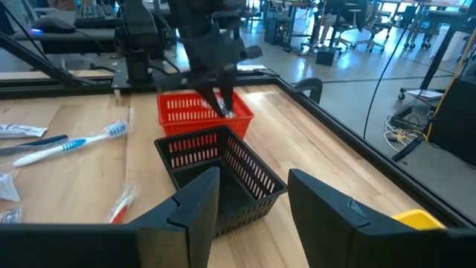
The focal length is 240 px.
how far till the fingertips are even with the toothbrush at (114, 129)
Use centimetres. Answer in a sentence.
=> The forward distance from the fingertips along the approach axis to the toothbrush at (114, 129) is 28.6 cm.
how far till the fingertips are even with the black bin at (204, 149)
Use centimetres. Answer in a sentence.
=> The forward distance from the fingertips along the approach axis to the black bin at (204, 149) is 24.1 cm.
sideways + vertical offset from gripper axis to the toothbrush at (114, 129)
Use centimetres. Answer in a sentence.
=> The sideways and vertical offset from the gripper's axis to the toothbrush at (114, 129) is 21.5 cm to the left and 7.8 cm down.
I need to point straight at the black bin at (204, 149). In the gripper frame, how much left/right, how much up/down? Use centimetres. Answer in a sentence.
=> Aligning the claw with the black bin at (204, 149) in gripper coordinates takes 6.0 cm to the left and 9.3 cm down.
